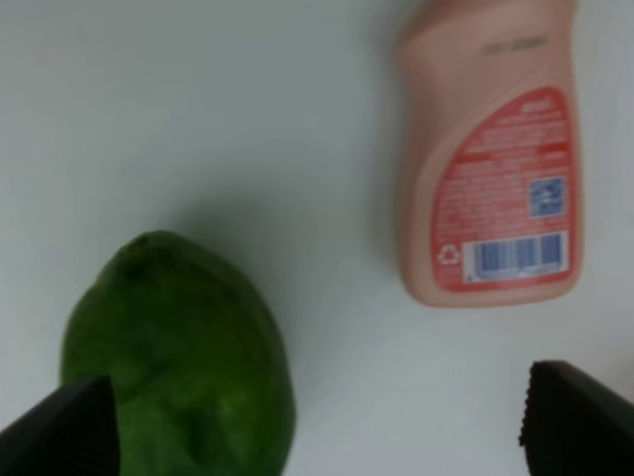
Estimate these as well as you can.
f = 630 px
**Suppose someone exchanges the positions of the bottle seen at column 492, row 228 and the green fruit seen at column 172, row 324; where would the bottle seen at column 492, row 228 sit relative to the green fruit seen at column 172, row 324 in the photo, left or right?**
left

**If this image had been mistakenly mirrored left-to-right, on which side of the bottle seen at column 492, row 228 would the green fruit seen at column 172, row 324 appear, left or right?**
right

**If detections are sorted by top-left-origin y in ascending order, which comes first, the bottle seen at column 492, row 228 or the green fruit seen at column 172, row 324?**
the bottle

